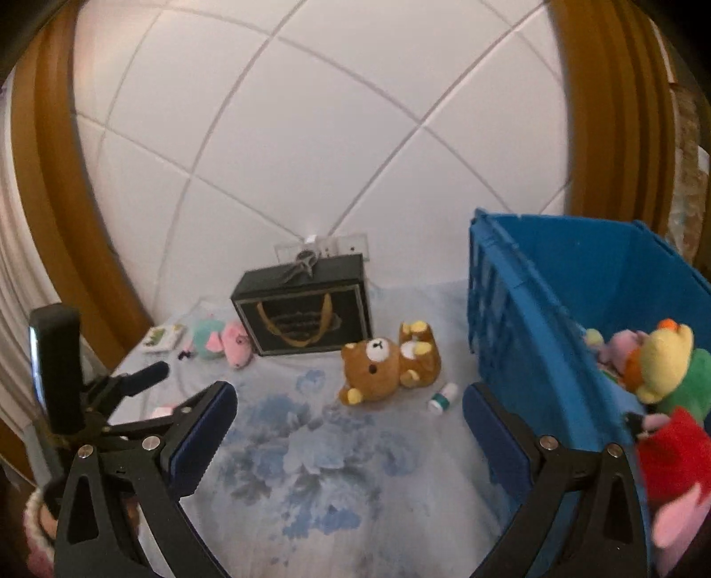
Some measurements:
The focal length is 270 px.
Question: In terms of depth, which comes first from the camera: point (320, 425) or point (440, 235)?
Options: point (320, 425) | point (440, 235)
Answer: point (320, 425)

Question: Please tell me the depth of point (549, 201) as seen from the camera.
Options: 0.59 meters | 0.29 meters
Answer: 0.59 meters

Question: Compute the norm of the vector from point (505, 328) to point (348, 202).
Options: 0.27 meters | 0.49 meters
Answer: 0.49 meters

